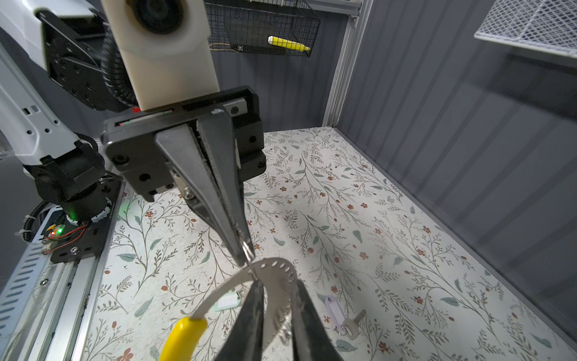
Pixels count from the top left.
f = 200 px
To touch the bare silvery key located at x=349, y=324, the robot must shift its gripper 0.117 metres to the right, 0.256 metres down and 0.126 metres forward.
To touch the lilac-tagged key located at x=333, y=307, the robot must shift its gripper 0.096 metres to the right, 0.247 metres down and 0.145 metres forward.
